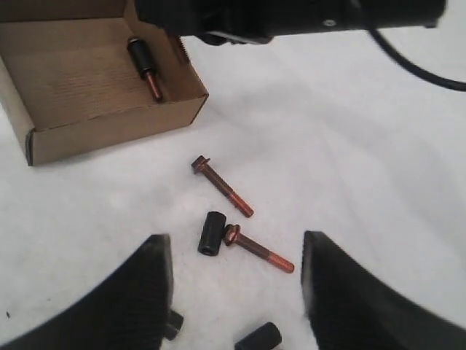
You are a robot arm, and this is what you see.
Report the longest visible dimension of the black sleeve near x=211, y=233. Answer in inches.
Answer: 1.4
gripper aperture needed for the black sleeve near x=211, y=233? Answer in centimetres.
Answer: 1.7
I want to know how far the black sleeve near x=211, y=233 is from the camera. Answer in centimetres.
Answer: 29.4
